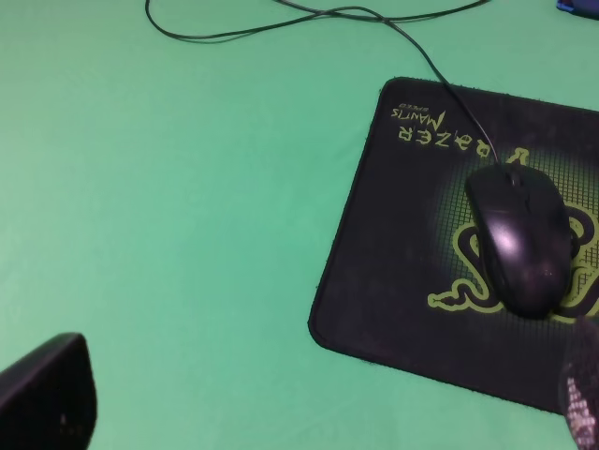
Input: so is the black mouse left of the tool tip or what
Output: no
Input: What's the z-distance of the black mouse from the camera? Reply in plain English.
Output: Maybe 374 millimetres.
